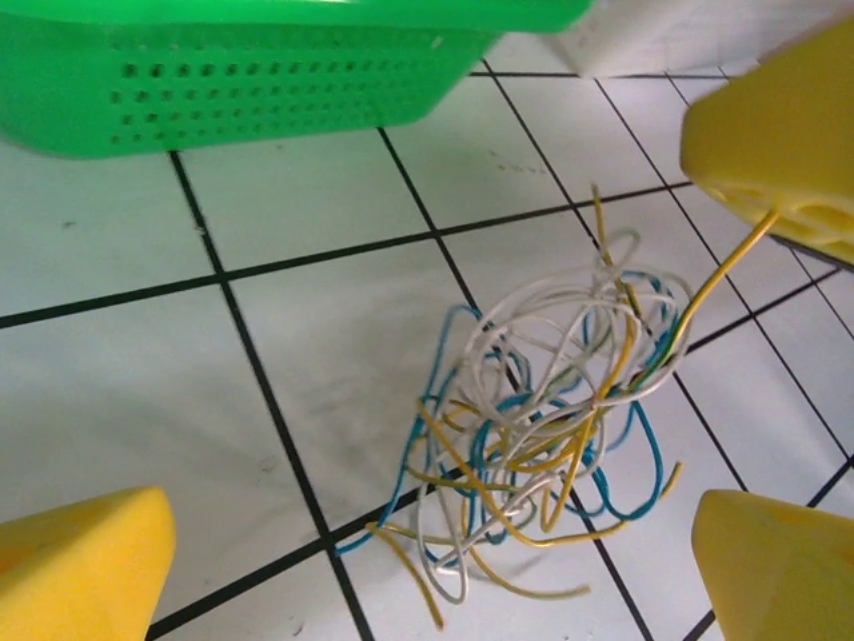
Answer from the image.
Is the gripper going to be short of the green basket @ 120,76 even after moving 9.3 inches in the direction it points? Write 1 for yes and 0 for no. 0
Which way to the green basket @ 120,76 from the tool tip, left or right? left
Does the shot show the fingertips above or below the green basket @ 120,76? below
